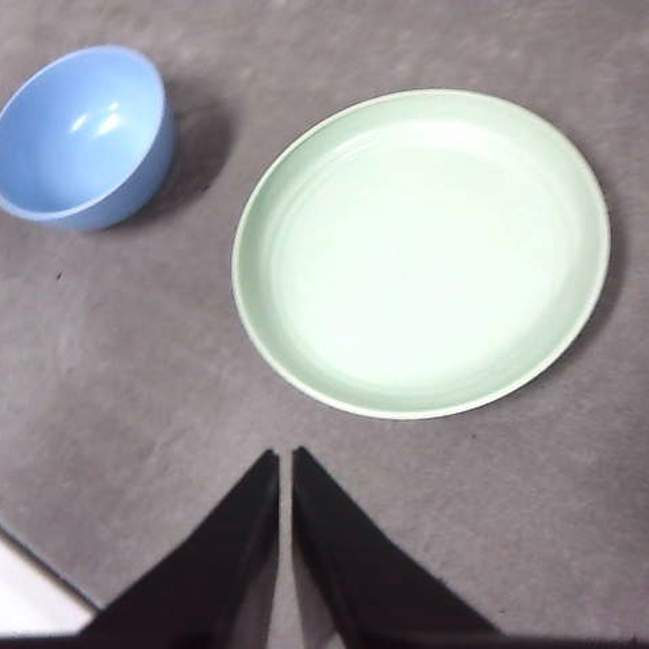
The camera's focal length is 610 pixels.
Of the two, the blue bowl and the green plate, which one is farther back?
It's the blue bowl.
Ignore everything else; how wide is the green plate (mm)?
It's about 202 mm across.
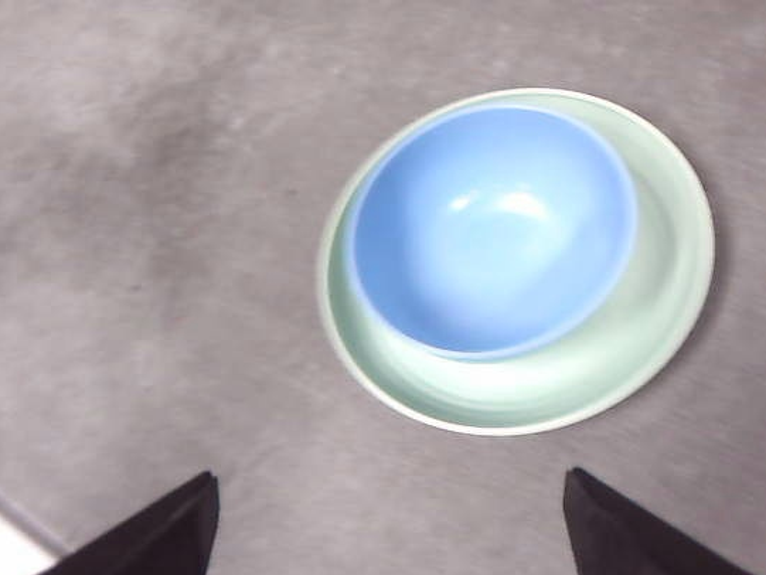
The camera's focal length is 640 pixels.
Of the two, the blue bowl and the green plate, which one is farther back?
It's the blue bowl.
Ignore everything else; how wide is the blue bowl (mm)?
It's about 138 mm across.
